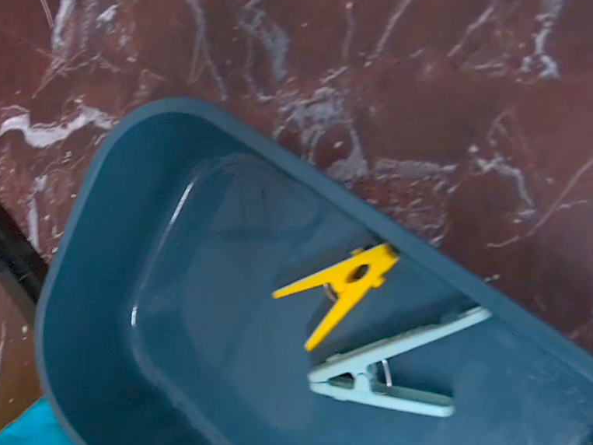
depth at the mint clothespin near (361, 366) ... 236 mm
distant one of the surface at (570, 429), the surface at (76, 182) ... The surface at (76, 182)
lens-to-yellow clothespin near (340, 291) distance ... 241 mm
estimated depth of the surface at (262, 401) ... 265 mm
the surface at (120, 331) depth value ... 281 mm
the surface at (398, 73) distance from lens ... 243 mm
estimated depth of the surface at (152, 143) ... 229 mm
